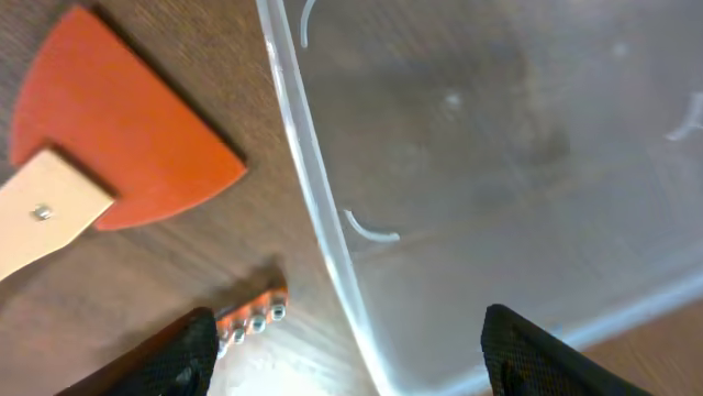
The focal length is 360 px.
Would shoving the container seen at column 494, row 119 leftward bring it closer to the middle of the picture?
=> yes
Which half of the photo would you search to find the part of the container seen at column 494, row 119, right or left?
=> right
